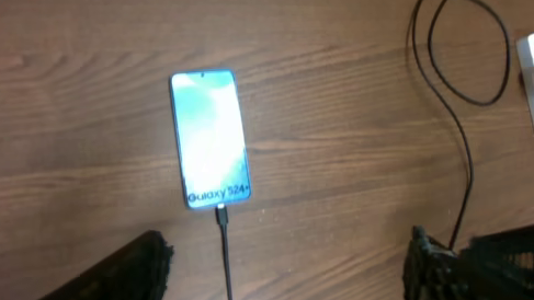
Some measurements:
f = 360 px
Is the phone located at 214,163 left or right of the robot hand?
left
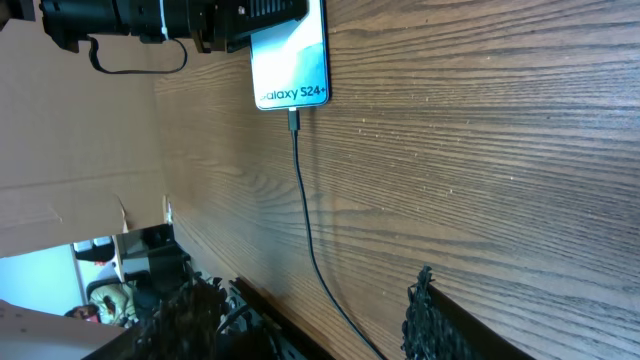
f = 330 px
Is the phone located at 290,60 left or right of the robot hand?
left
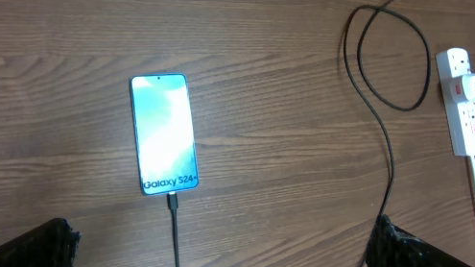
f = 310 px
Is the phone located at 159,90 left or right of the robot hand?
left
